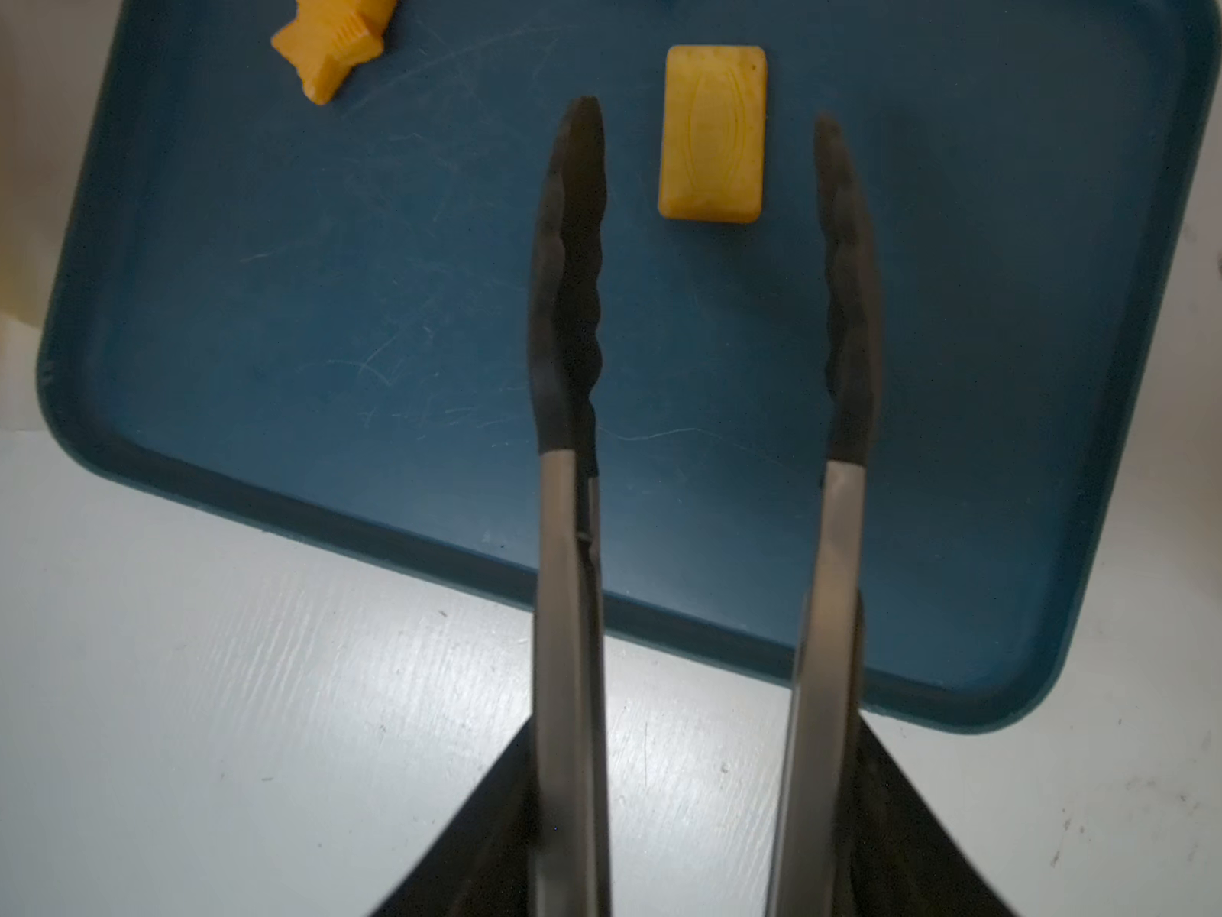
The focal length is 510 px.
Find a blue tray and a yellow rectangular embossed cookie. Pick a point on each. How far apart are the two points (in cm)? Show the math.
Blue tray: pixel (283, 367), depth ≈ 19.1 cm
Yellow rectangular embossed cookie: pixel (710, 186), depth ≈ 18.2 cm
Difference in the image plane ≈ 16.9 cm
Depth difference = 19.1 - 18.2 = 0.9 cm
Straight-line distance = √(difference in the image plane² + depth difference²) = √(16.9² + 0.9²) = 16.9 cm
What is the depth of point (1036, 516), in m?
0.19
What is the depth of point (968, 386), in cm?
19.0
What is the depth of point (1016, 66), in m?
0.19
